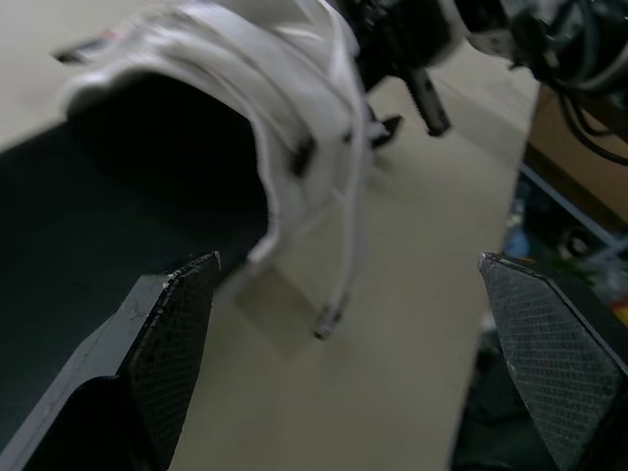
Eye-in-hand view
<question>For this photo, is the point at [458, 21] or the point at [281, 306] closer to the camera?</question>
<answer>The point at [281, 306].</answer>
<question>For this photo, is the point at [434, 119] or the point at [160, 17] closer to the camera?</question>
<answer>The point at [160, 17].</answer>
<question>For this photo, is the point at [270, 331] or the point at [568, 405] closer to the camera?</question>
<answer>The point at [568, 405].</answer>
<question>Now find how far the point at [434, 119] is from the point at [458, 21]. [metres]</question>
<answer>0.053 meters.</answer>
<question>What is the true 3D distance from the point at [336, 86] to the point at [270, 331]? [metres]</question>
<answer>0.095 meters.</answer>
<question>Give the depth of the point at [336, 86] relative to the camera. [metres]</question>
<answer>0.136 meters.</answer>
